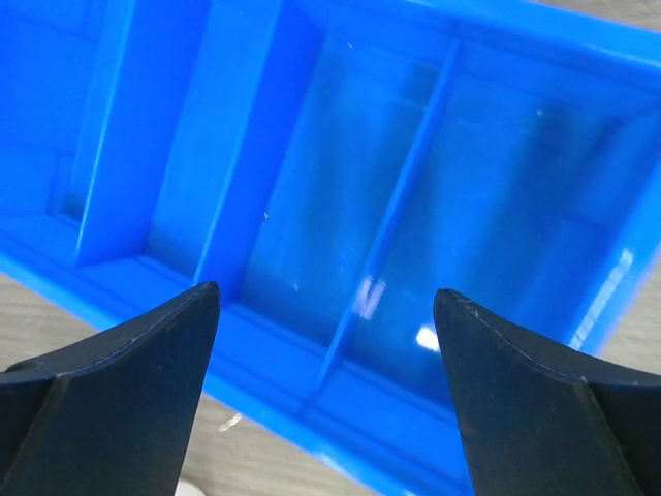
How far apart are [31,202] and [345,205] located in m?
0.213

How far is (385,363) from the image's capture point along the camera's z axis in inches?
9.73

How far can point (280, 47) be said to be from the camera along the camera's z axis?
0.667 ft

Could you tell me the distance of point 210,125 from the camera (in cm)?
26.6

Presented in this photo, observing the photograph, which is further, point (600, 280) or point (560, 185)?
point (560, 185)

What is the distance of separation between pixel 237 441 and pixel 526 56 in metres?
0.297

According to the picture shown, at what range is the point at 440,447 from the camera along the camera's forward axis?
197 mm

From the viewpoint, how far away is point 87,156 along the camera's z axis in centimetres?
28.9

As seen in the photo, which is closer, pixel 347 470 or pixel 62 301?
pixel 347 470

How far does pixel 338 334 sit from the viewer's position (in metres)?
0.212

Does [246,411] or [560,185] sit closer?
[246,411]

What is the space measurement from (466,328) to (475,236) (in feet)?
0.400

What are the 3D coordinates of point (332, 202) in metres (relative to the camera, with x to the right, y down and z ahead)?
(0.000, -0.028, 0.247)

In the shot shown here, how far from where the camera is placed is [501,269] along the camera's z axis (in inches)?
8.77

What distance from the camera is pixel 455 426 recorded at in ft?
0.720

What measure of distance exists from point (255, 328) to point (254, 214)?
0.069m

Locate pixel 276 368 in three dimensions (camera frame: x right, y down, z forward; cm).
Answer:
(-3.0, 6.4, 21.5)

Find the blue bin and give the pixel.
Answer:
(391,206)
